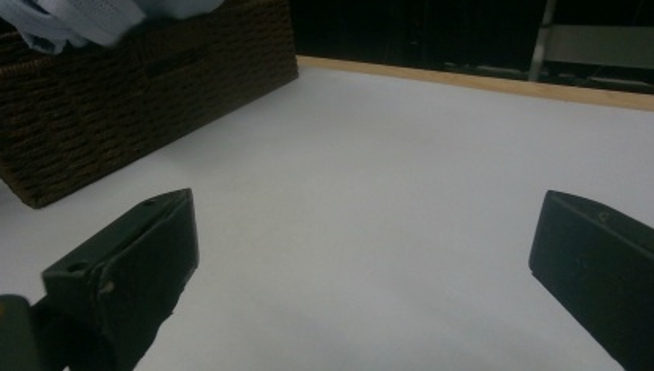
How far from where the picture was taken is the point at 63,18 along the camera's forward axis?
0.852 feet

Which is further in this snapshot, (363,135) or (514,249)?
(363,135)

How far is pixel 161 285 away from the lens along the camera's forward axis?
0.075m

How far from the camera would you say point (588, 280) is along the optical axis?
70 millimetres

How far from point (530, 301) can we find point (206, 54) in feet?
1.322

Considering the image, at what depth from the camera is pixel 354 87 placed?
0.473 meters

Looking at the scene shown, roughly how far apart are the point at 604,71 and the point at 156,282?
2196mm

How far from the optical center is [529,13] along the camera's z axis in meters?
1.713

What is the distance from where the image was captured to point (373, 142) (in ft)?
1.151

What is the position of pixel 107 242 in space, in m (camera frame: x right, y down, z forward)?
(-0.042, 0.011, 0.066)

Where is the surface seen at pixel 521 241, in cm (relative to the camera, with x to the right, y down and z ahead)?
(12.9, 3.7, 22.6)

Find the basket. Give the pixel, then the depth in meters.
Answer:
(129, 96), 0.353 meters

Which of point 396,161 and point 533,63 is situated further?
point 533,63

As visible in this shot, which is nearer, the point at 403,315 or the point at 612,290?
the point at 612,290

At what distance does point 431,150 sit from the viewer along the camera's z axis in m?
0.325

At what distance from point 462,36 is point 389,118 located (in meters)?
1.885

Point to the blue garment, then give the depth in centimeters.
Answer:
(96,14), 26.8 centimeters

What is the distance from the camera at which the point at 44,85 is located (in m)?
0.297

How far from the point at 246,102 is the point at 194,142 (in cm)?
10.5
